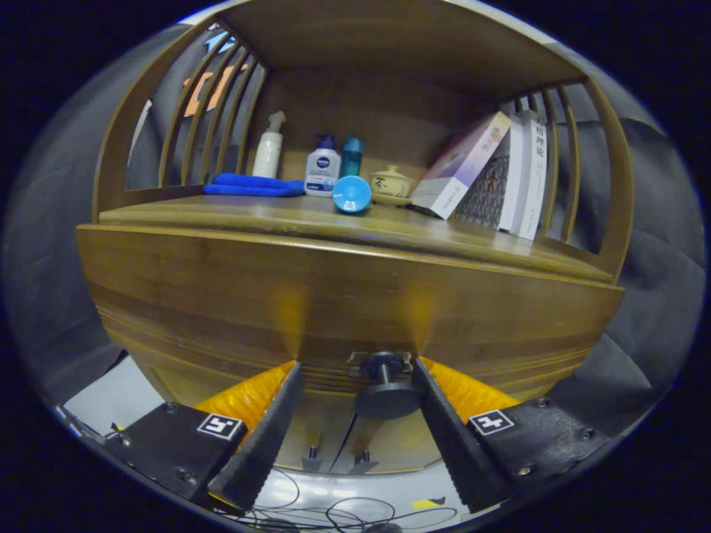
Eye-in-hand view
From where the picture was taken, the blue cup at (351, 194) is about 18cm away.
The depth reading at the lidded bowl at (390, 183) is 37cm.
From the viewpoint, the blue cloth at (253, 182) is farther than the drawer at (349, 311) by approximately 18cm.
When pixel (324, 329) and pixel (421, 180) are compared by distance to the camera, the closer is pixel (324, 329).
